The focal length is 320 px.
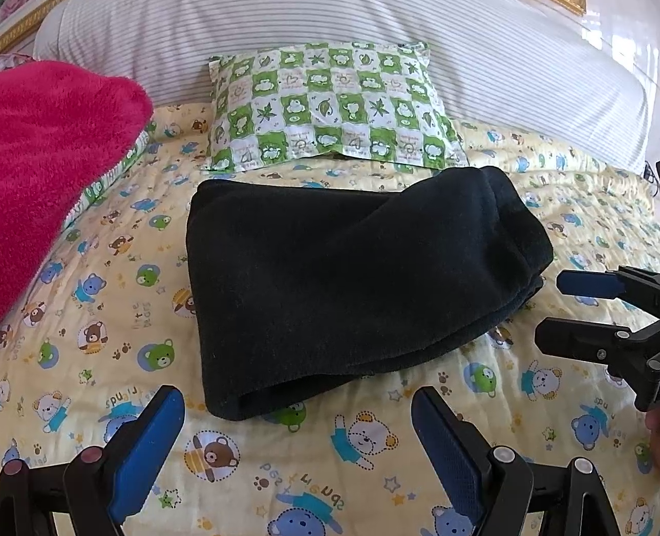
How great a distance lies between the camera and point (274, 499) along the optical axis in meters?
0.12

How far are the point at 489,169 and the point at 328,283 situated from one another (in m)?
0.17

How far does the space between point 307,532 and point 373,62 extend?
1.693ft

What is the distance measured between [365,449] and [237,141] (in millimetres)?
365

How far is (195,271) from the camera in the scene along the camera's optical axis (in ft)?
0.53

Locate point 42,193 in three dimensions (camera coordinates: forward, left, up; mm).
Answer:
(202, 268, 83)

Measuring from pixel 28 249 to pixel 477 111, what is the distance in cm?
67.1

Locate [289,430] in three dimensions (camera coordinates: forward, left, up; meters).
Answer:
(0.152, 0.021, -0.087)

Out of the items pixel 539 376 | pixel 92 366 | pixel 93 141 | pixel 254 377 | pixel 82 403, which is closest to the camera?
pixel 254 377

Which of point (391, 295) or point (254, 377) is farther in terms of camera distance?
point (391, 295)

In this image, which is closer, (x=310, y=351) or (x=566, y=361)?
(x=310, y=351)

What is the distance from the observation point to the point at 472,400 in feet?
0.57

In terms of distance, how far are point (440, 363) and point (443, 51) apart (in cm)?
50.6

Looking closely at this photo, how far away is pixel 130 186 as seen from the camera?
0.36m

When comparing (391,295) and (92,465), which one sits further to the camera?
(391,295)

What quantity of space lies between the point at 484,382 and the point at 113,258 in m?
0.33

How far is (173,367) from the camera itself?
175mm

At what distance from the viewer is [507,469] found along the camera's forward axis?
0.06 meters

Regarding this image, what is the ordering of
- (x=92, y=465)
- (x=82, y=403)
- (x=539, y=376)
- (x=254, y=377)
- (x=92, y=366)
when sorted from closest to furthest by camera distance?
(x=92, y=465), (x=254, y=377), (x=82, y=403), (x=92, y=366), (x=539, y=376)

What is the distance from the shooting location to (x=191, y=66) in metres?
0.41

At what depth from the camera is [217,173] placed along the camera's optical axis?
36.6 centimetres

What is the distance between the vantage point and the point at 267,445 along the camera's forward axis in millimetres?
145

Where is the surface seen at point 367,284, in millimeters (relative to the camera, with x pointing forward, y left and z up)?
(165, -20, -9)
